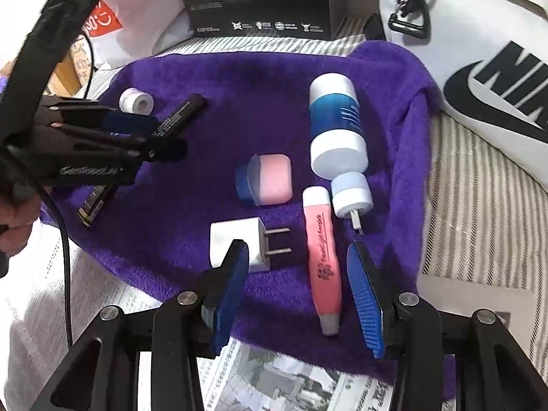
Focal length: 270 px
Prompt: Does the width of the pink highlighter located at (325,278) fall short of 3.8 centimetres? Reply YES or NO.
Response: YES

Prompt: Which direction, right or left, gets the pink highlighter located at (325,278) over to the purple towel located at (150,235)?
Response: left

